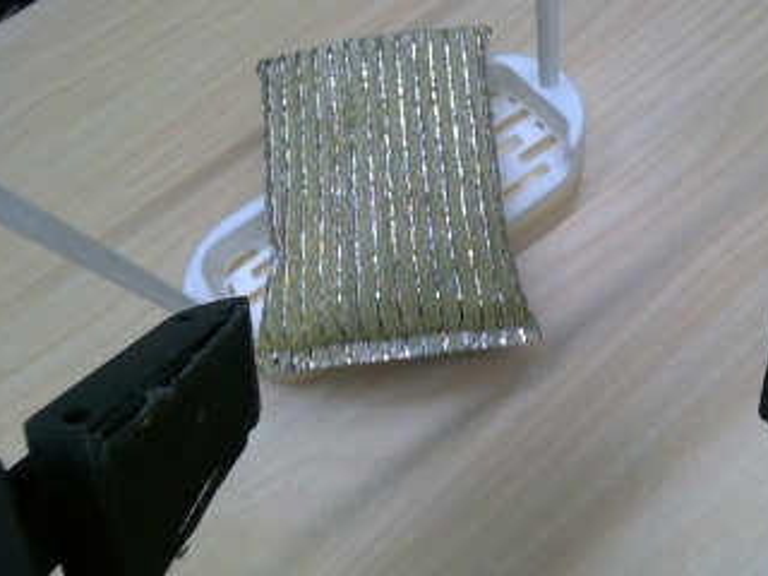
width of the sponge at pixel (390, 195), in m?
0.083 m
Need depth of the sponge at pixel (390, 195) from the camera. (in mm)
183 mm
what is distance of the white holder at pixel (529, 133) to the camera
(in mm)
205 mm
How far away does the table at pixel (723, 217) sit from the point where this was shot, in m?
0.196 m
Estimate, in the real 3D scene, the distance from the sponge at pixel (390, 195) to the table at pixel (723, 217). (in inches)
4.9 in
